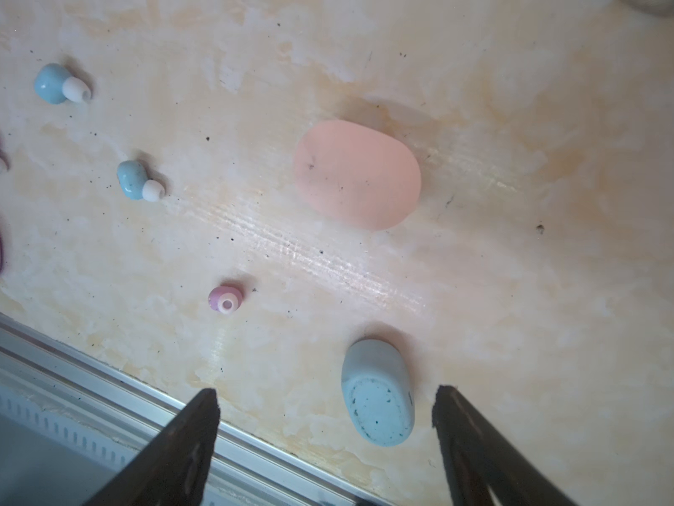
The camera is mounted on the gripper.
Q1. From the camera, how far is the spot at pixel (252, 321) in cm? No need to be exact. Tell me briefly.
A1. 20 centimeters from the camera.

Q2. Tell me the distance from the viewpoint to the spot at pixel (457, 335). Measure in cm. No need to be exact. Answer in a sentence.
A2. I'd say 18 centimeters.

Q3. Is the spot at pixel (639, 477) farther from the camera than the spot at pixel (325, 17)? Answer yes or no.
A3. yes

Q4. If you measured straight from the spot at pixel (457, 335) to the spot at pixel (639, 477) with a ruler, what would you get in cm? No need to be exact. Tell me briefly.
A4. Somewhere around 15 centimeters.

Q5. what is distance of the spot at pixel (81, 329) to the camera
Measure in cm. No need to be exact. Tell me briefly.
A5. Around 23 centimeters.

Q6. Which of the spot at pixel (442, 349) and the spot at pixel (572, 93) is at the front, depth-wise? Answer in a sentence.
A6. Pretty sure it's the spot at pixel (572, 93).

